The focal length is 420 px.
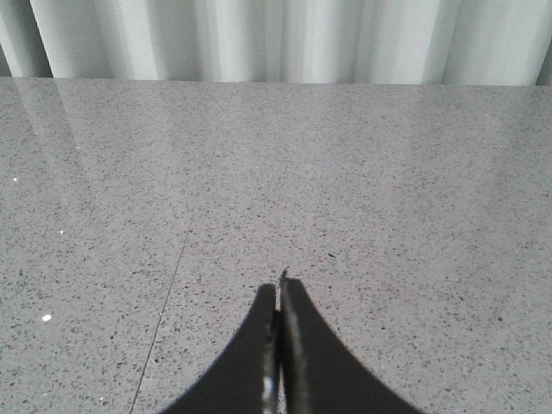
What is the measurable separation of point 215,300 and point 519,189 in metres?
0.312

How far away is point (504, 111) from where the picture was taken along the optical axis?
55.2 centimetres

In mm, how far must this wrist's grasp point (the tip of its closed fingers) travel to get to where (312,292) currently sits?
203

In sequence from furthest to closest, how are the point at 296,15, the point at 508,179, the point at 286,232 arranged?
the point at 296,15 > the point at 508,179 > the point at 286,232

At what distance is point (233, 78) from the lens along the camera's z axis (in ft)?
2.089

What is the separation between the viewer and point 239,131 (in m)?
0.512

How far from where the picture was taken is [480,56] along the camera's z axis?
61.6 centimetres

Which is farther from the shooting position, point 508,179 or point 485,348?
point 508,179

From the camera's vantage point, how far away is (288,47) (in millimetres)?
619

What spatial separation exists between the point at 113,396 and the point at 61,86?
19.86 inches

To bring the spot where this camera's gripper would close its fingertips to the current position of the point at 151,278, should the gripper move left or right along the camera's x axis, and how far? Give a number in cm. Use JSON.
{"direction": "left", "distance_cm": 9.6}

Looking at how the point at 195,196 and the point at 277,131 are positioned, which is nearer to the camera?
the point at 195,196

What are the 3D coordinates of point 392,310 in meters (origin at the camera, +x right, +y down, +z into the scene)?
(0.084, 0.080, 0.302)

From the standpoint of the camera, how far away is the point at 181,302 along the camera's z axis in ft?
1.011

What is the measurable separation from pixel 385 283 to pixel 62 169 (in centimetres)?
34.2

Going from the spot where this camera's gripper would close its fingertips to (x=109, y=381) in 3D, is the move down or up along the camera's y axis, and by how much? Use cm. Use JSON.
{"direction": "down", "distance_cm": 8.1}

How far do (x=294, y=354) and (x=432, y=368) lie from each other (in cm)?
22.4

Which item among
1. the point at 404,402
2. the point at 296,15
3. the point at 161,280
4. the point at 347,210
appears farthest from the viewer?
the point at 296,15

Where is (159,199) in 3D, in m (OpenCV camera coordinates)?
(-0.109, 0.003, 0.405)

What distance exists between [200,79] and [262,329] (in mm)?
629

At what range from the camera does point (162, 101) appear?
1.904ft

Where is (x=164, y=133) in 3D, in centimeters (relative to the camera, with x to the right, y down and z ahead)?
(-13.0, -7.6, 50.9)

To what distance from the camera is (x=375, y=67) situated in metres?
0.638

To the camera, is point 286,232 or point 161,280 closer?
point 161,280

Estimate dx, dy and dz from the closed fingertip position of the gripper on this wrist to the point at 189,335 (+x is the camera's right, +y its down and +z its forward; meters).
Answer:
(-0.059, 0.061, 0.170)

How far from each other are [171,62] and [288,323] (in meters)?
0.602

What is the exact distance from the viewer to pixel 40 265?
1.110ft
